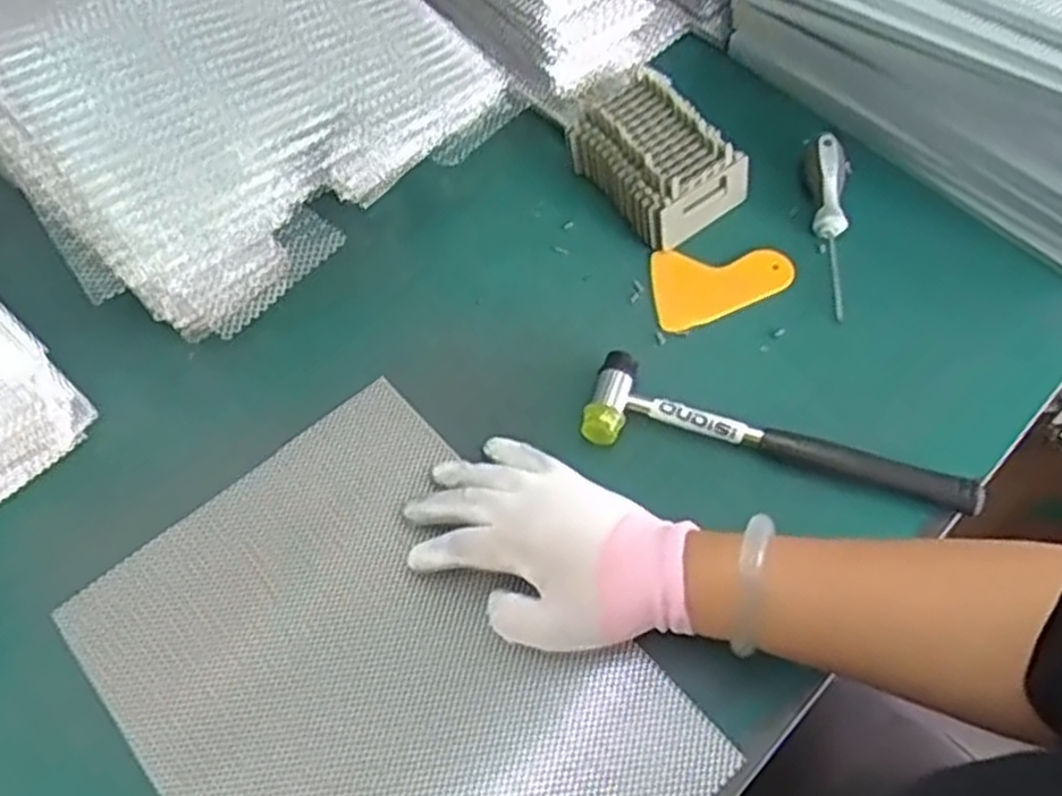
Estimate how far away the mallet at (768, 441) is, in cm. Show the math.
Edge pixels: (584, 408), (981, 485)
True span ≈ 26.2 cm
Span in pixels = √((981 − 584)² + (485 − 408)²) = 404 px
Focal length ≈ 890 px
Distance from the camera = focal length × true span / span in pixels = 890 × 26.2 / 404 = 57.7 cm
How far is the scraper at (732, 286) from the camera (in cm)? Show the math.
Edge pixels: (650, 280), (796, 275)
True span ≈ 10.6 cm
Span in pixels = √((796 − 650)² + (280 − 275)²) = 146 px
Distance from the camera = focal length × true span / span in pixels = 890 × 10.6 / 146 = 64.6 cm
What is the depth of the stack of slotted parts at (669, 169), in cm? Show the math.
Edge pixels: (607, 81), (735, 208)
True span ≈ 13.8 cm
Span in pixels = √((735 − 607)² + (208 − 81)²) = 180 px
Distance from the camera = focal length × true span / span in pixels = 890 × 13.8 / 180 = 68.2 cm
